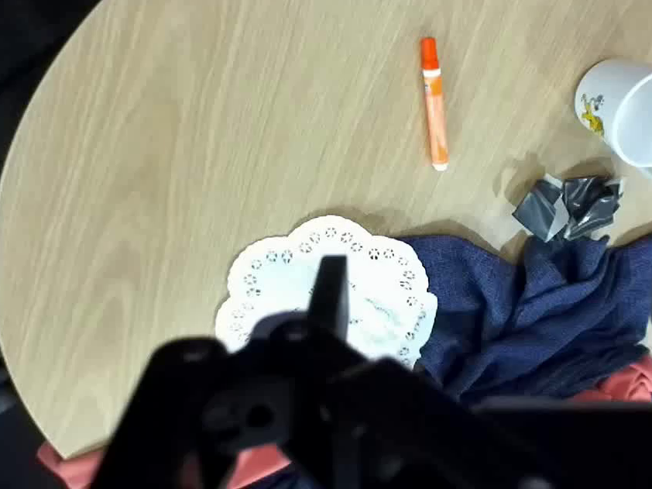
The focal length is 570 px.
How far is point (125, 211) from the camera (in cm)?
52.5
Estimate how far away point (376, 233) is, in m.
0.60
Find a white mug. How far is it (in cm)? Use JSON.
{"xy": [609, 102], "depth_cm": 52.3}
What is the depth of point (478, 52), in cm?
54.3
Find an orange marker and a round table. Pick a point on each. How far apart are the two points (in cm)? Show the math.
Orange marker: pixel (434, 112), depth ~ 54.3 cm
Round table: pixel (148, 132), depth ~ 49.9 cm
Gap in the image plane ~ 25.6 cm
Depth gap = 54.3 - 49.9 = 4.4 cm
Distance = sqrt(gap in the image plane**2 + depth gap**2) = sqrt(25.6**2 + 4.4**2) = 26.0 cm
